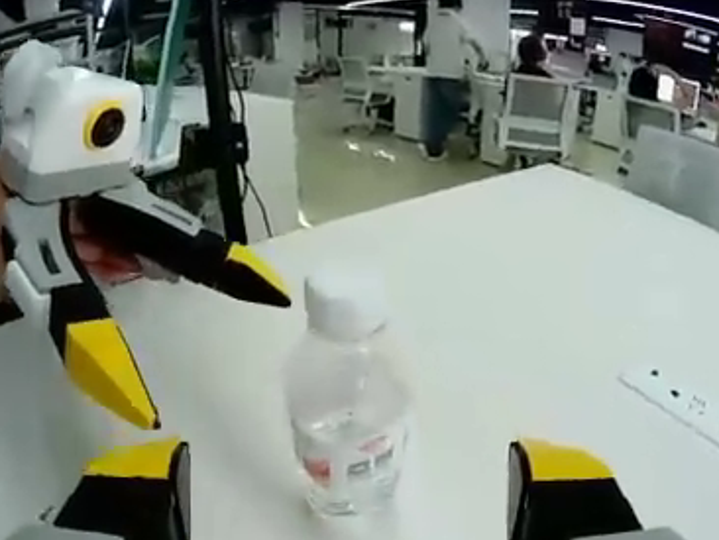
Someone mistakenly called the smaller of these two the bigger one. Which did they call bigger, the white cap seen at column 346, row 303 or the bottle seen at column 346, row 391?
The white cap
Is the claim 'the white power strip is nearer the camera than the white cap seen at column 346, row 303' false?
Yes
If I push the white power strip from its left side, will it move away from the centre or toward the centre of the photo?
Away from the centre
Suppose a cable pulls the white cap seen at column 346, row 303 and the white power strip toward the lens at the same speed. Does the white cap seen at column 346, row 303 arrive first?
Yes
If the arm must stay on the far side of the white power strip from the bottle seen at column 346, row 391, which side of the white power strip should it be on, right or left?
Right
Treating the image as a 2D array with row 0 at the bottom, is the white power strip in a lower-numbered row than the white cap seen at column 346, row 303?
Yes
